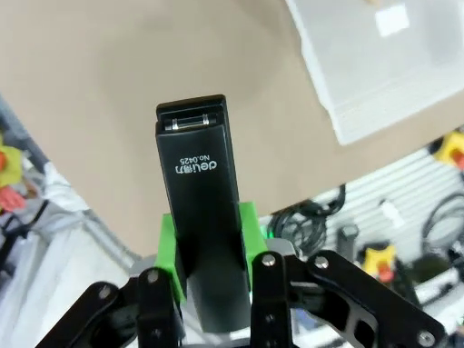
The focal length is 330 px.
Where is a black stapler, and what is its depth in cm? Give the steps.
Pixel: (200, 212)
Edges: (172, 220), (241, 211)
Apparent size = sqrt((241 - 172)**2 + (220 - 211)**2) = 70 px
True size ~ 2.8 cm
Depth = focal length * true size / apparent size = 330 * 2.8 / 70 = 13.2 cm
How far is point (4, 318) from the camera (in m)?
1.15
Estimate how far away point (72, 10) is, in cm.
37.4
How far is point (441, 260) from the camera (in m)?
0.72
